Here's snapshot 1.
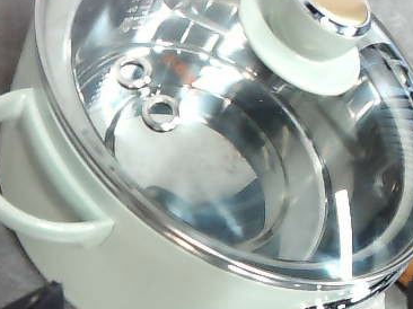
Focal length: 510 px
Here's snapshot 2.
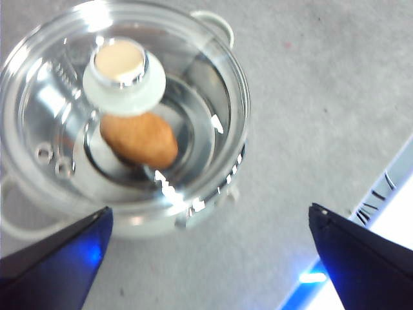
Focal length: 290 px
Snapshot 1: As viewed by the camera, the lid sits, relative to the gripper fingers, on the right.
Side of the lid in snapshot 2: left.
